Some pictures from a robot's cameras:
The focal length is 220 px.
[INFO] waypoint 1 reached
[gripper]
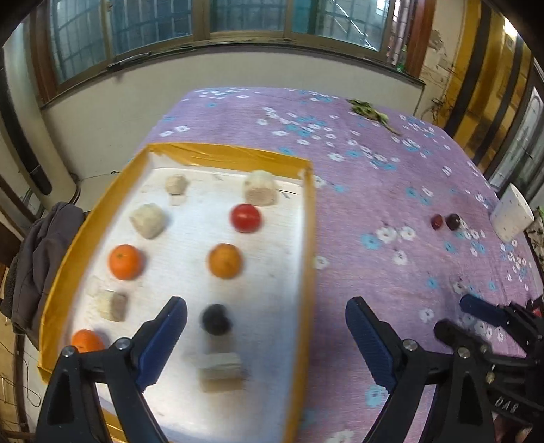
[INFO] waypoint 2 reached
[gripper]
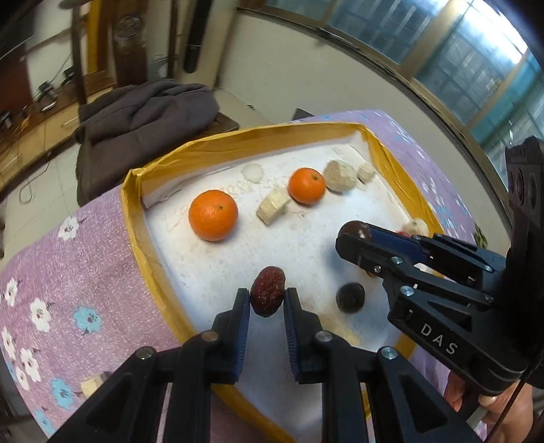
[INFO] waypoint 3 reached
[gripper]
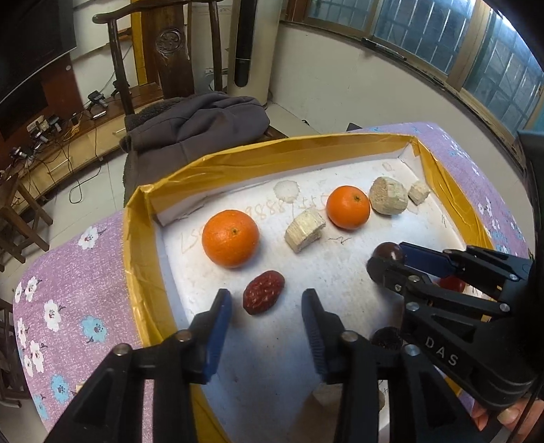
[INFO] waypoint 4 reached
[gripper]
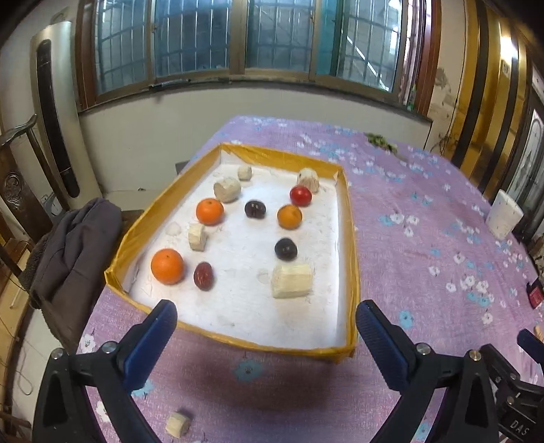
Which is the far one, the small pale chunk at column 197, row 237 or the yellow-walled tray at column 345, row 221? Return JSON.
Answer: {"estimate": "yellow-walled tray"}
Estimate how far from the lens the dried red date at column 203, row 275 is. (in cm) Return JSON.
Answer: {"estimate_cm": 19.4}
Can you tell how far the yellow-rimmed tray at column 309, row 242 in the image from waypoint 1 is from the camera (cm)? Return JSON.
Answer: {"estimate_cm": 19.2}
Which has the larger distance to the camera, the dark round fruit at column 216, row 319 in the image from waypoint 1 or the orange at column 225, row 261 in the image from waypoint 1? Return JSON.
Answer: {"estimate": "orange"}
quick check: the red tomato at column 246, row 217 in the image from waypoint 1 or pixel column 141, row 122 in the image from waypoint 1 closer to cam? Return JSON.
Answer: {"estimate": "red tomato at column 246, row 217 in the image from waypoint 1"}
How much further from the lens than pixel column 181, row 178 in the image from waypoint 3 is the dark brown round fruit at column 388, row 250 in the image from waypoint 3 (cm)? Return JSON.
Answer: {"estimate_cm": 2.2}
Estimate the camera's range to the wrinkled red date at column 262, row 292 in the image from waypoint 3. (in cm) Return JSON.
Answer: {"estimate_cm": 11.8}
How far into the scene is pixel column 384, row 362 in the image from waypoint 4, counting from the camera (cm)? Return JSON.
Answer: {"estimate_cm": 6.8}
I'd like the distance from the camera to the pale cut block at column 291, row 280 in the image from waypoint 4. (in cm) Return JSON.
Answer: {"estimate_cm": 18.9}
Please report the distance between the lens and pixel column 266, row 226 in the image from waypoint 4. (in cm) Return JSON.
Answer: {"estimate_cm": 28.0}
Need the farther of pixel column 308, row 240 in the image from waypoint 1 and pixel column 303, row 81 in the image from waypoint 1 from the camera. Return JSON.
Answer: {"estimate": "pixel column 303, row 81 in the image from waypoint 1"}
